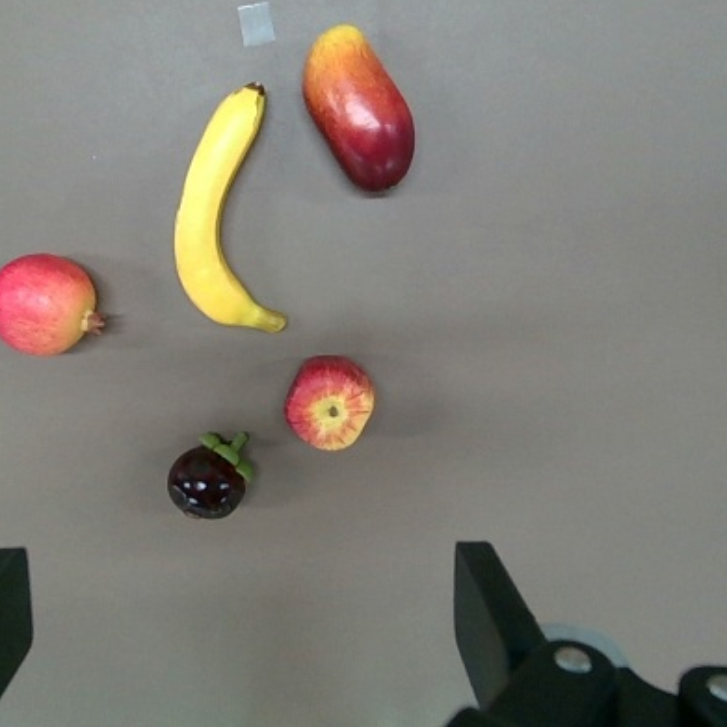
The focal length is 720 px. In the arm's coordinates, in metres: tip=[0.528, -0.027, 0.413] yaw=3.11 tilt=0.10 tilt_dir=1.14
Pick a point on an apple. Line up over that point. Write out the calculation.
Apple: pixel (330, 402)
Spot straight below the gripper: (298, 273)
Error right in the picture ≈ 0.023 m
Error up in the picture ≈ -0.086 m
Picture right, in the arm's axes = (cos(yaw), sin(yaw)) = (cos(3.11), sin(3.11)) = (-1.000, 0.032)
Picture up, in the arm's axes = (-sin(yaw), cos(yaw)) = (-0.032, -1.000)
Move = error right × picture right + error up × picture up = 0.023 × (-1.000, 0.032) + (-0.086) × (-0.032, -1.000) = (-0.020, 0.087) m
New position = tip + move = (0.528, -0.027) + (-0.020, 0.087) = (0.508, 0.060) m
Length of the move = √((-0.020)² + 0.087²) = 0.089 m
Lined up before the move (within 0.02 m)? 0.089 ≥ 0.02, so no
